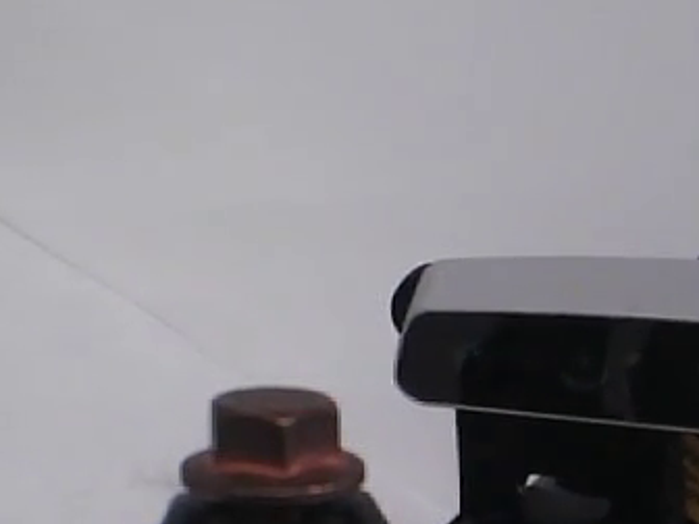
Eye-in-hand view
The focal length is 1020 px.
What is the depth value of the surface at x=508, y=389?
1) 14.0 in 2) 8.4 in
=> 2
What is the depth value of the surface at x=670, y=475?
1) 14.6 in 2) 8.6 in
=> 2
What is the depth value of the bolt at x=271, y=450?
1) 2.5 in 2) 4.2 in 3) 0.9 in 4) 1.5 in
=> 2
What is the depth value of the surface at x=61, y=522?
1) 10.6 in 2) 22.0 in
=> 2
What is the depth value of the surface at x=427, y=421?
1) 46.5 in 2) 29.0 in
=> 2
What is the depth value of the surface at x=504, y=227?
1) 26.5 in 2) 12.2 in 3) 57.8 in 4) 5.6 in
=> 1
